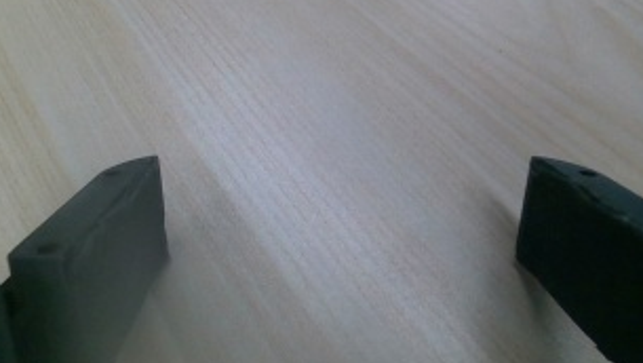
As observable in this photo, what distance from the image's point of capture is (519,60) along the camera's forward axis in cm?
12.9

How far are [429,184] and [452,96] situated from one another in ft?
0.092

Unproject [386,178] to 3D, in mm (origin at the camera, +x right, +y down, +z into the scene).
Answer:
(16, -1, 111)

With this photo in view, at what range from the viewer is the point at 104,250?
0.217 feet

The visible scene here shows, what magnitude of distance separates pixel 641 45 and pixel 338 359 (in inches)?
4.81

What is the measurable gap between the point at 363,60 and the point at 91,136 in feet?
0.247

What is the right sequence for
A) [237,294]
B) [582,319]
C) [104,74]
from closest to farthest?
[582,319]
[237,294]
[104,74]

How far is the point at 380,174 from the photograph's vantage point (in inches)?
4.41

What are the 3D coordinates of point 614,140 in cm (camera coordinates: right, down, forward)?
(7.4, -1.1, 11.8)

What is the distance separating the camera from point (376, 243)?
0.342 feet

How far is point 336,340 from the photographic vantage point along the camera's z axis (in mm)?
95

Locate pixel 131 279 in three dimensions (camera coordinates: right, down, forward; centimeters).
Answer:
(-3.2, 1.6, 7.6)

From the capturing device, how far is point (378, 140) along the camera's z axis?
0.116 metres

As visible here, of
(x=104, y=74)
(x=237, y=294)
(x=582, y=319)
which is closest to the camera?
(x=582, y=319)

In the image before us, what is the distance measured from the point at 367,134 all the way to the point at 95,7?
0.301ft

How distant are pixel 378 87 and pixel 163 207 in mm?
64

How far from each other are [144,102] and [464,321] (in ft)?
0.308

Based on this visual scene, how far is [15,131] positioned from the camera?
113mm

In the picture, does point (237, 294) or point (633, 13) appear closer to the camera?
point (237, 294)

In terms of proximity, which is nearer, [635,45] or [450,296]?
[450,296]

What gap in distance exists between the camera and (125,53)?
0.413 feet

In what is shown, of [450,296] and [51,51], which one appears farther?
[51,51]

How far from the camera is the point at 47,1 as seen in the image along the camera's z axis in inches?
5.27
